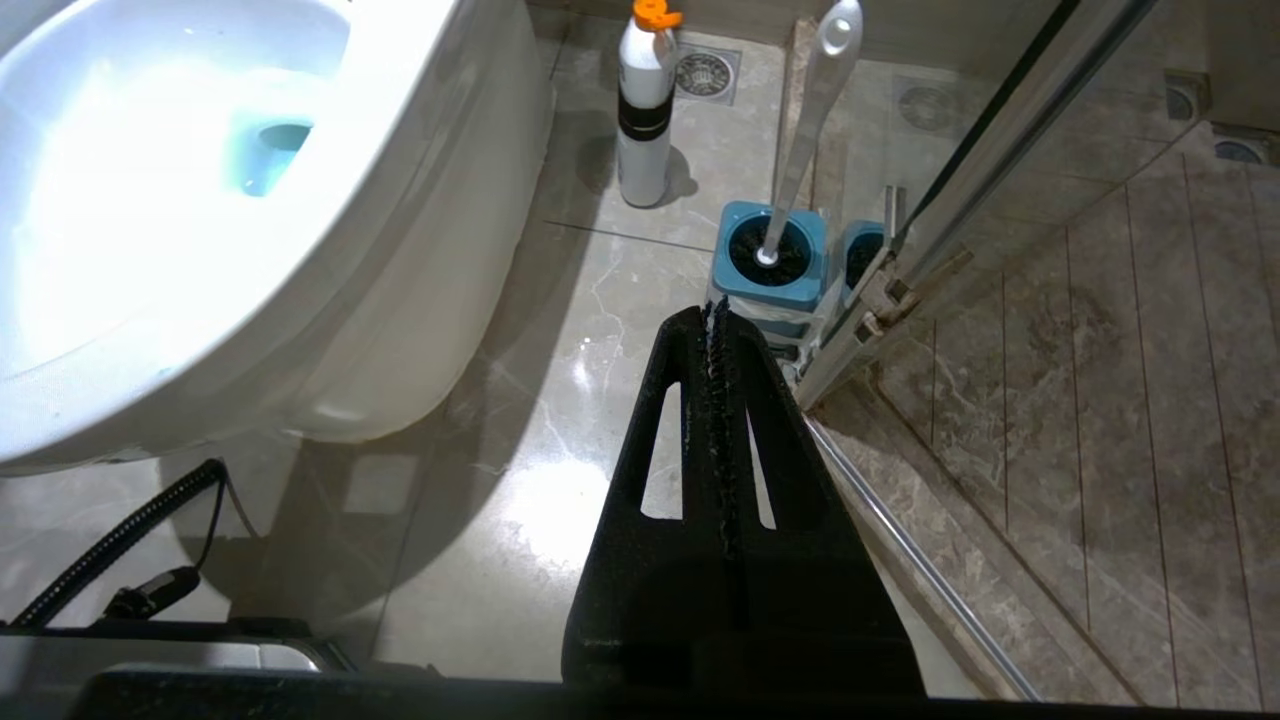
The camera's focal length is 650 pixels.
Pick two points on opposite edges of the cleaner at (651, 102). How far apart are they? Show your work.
True size ≈ 5.6 cm
Edges: (619, 101), (672, 104)
Size in pixels = √((672 − 619)² + (104 − 101)²) = 53 px
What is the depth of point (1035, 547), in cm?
65.5
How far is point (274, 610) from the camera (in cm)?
63.7
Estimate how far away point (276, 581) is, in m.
0.649
